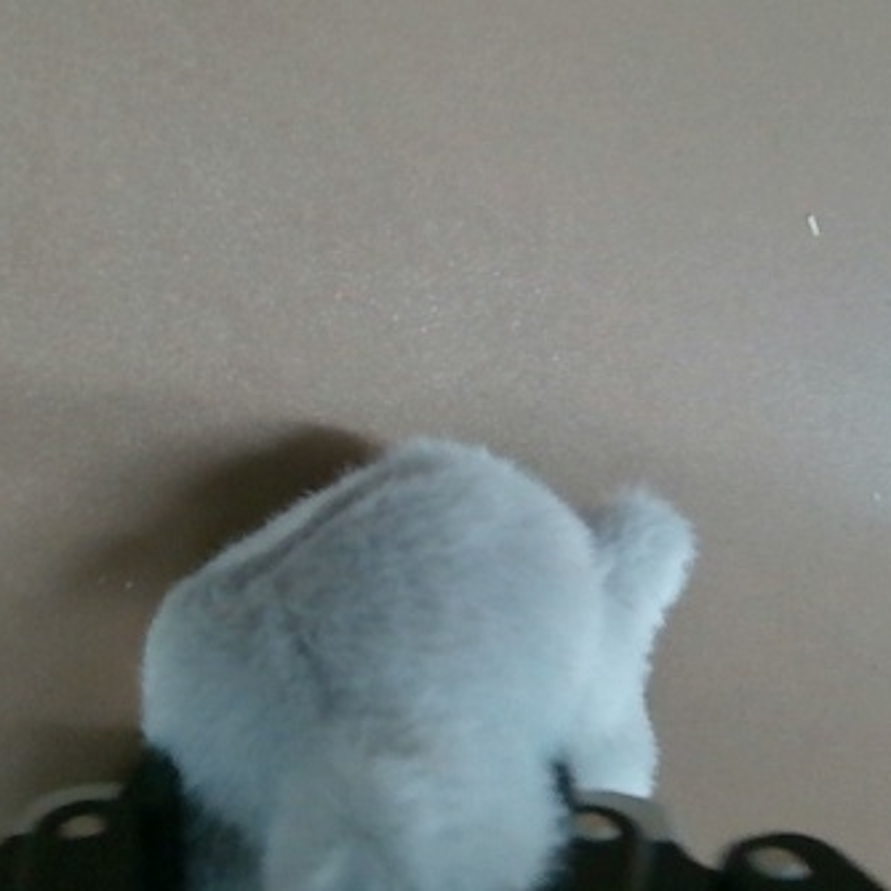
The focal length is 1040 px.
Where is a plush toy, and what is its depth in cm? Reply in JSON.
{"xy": [385, 684], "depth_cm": 12.3}
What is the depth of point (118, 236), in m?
0.156
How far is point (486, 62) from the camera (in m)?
0.182
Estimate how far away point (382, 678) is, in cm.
12.4
